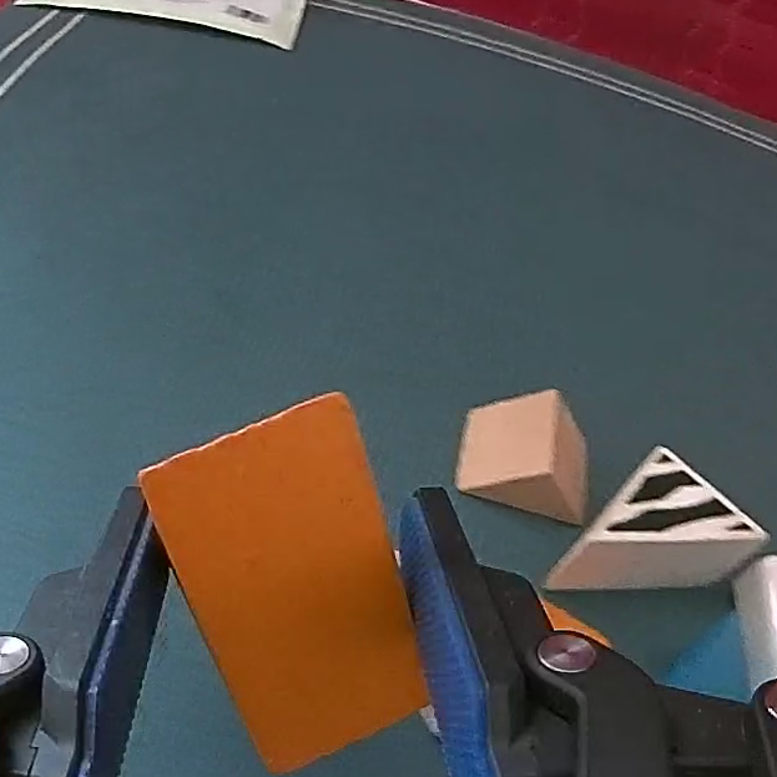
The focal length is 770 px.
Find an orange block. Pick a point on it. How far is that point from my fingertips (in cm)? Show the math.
Where the fingertips would meet: pixel (291, 508), depth ≈ 13.1 cm
Orange block: pixel (270, 520), depth ≈ 9.9 cm
Ahead = object depth − fingertip depth = 9.9 − 13.1 = -3.2 cm
Right of the fingertips ≈ -0.3 cm
Down from the fingertips ≈ -0.7 cm
Total distance = √(ahead² + right² + down²) = √((-3.2)² + (-0.3)² + (-0.7)²) = 3.3 cm
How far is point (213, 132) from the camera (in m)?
0.31
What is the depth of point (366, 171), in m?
0.30
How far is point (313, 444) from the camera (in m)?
0.10
